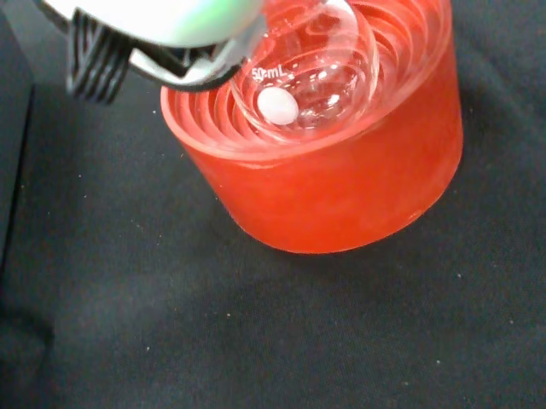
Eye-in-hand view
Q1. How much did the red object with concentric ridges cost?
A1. The photo doesn't show its price, so I can't tell.

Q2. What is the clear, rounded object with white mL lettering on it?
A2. It is a piece of clear laboratory glassware that looks like a round-bottomed flask.

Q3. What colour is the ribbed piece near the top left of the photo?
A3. Black

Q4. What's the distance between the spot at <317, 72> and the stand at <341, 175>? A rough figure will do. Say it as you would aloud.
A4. thirty-seven millimetres

